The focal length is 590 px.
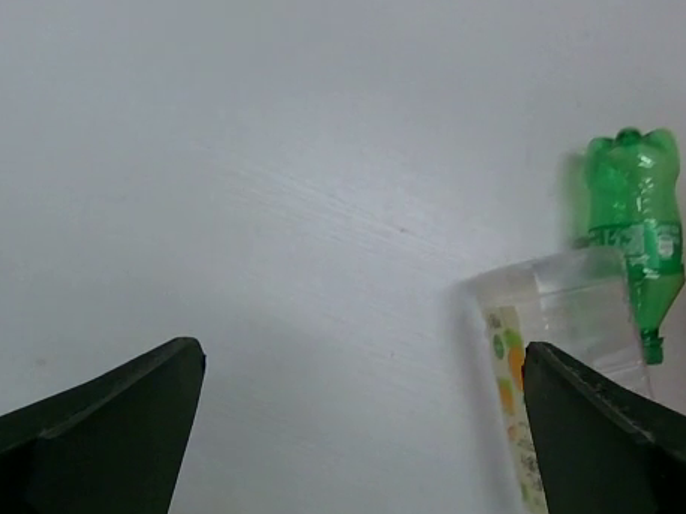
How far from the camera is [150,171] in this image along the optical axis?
0.390 m

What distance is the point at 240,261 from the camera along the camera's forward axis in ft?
1.279

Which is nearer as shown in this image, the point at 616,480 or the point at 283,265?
the point at 616,480

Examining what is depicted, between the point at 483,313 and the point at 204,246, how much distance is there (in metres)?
0.190

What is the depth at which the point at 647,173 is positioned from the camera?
14.74 inches

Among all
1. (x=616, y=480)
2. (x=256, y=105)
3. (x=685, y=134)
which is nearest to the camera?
(x=616, y=480)

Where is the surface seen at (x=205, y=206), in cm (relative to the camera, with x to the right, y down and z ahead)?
(-8.9, -3.3, 39.2)

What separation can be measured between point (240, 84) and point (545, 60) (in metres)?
0.224

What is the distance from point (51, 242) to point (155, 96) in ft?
0.373

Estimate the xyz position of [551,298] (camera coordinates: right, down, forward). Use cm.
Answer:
(12.3, 2.5, 33.9)

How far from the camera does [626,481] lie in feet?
0.268

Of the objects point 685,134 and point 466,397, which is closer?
point 466,397

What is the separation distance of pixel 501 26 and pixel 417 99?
89 mm

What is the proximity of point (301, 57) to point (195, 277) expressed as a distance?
0.166 m

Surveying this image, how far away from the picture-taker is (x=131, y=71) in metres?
0.397

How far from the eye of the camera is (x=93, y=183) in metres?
0.385

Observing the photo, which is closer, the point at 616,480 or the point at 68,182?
the point at 616,480

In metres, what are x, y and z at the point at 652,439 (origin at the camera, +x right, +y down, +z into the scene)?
(0.044, 0.026, 0.079)

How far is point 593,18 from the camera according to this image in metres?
0.445

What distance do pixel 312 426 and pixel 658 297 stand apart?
0.792ft

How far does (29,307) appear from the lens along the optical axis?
37.1 cm

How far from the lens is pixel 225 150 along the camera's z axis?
1.306ft

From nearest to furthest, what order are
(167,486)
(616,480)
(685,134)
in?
(616,480), (167,486), (685,134)
